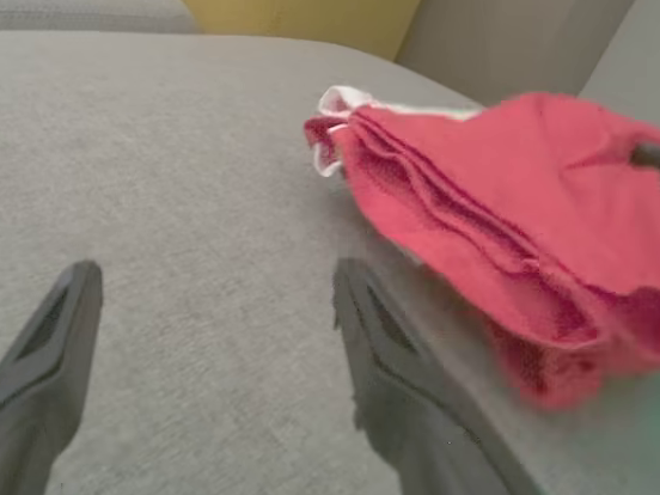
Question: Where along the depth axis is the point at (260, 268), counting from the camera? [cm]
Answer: About 21.3 centimeters from the camera.

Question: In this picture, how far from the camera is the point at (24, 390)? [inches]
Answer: Looks like 2.8 inches.

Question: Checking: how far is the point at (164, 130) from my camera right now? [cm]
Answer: 26.9 centimeters, roughly.

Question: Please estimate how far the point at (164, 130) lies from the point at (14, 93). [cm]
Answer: Roughly 7.2 centimeters.

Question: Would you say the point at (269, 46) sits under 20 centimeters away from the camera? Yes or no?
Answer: no

